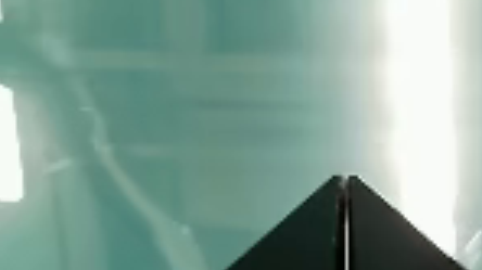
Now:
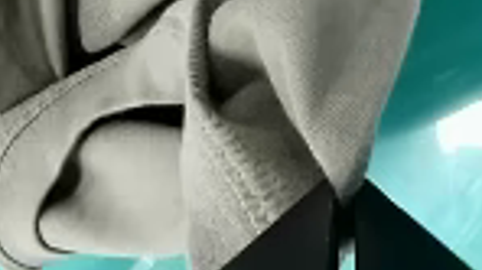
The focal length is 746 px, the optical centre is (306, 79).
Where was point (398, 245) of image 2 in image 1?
on the gripper
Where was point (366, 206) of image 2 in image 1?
on the gripper
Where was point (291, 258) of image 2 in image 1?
on the gripper
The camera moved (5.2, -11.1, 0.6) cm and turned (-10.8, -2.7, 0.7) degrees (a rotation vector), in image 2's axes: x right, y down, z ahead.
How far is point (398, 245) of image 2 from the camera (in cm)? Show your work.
Same point in image 1: it moves with the camera, so can't triangulate
Estimated depth ~ 12.7 cm
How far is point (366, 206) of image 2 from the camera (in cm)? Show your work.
Same point in image 1: it moves with the camera, so can't triangulate
Estimated depth ~ 14.5 cm
